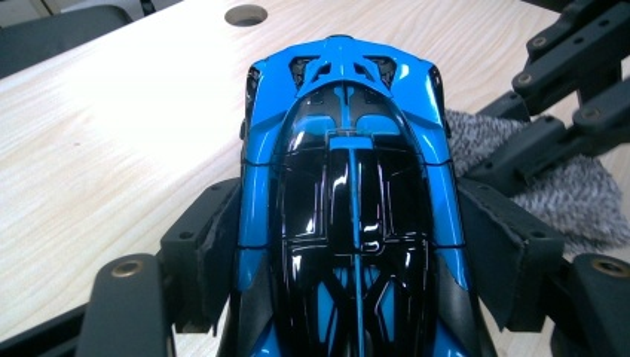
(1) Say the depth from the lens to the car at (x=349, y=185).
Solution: approx. 7.6 cm
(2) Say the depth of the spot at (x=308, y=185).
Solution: approx. 7.8 cm
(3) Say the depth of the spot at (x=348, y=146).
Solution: approx. 8.0 cm
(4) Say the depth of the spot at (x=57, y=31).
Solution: approx. 77.5 cm
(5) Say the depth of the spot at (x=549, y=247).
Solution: approx. 6.1 cm
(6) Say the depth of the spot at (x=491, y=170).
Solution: approx. 12.3 cm
